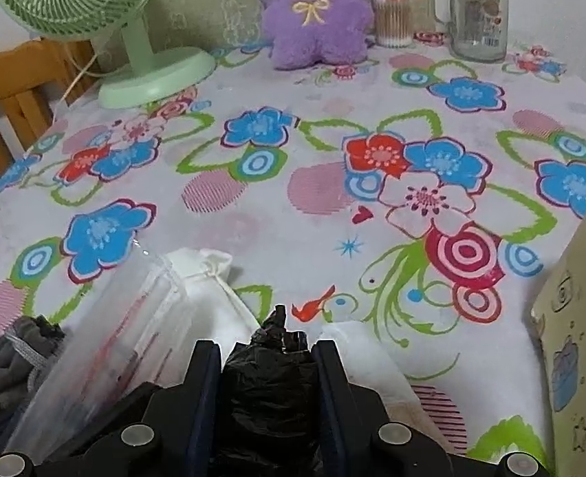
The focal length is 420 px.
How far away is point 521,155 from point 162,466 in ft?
1.112

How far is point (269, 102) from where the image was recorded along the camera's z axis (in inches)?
16.95

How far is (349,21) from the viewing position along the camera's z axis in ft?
1.502

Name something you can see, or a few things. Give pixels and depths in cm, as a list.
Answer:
- crumpled black plastic bag (264,430): 10.1 cm

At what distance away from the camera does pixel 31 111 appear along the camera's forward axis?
66.6 centimetres

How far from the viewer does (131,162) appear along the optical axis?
1.262 feet

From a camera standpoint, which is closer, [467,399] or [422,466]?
[422,466]

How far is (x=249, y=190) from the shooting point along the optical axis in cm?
31.8

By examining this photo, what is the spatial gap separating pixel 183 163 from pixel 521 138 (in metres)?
0.301

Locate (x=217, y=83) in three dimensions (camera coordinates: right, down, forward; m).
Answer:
(-0.091, -0.193, 0.497)

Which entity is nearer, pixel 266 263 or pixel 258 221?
pixel 266 263

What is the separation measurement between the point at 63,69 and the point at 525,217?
0.696 meters

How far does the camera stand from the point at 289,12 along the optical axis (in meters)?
0.457

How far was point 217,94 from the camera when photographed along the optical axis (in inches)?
18.48

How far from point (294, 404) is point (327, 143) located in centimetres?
28.1

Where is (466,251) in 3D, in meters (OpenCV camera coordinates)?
(0.106, 0.008, 0.244)

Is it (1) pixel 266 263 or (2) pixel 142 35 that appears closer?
(1) pixel 266 263

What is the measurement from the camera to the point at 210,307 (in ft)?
0.666
